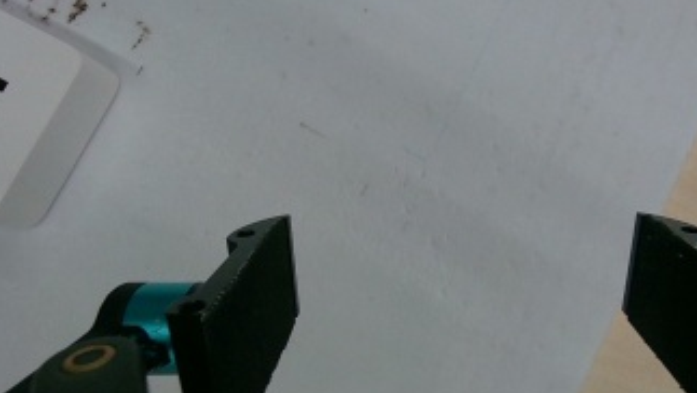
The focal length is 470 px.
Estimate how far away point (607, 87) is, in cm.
24.5
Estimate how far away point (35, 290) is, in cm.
21.9
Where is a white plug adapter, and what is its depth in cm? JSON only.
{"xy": [35, 91], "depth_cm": 19.7}
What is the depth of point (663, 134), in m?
0.246
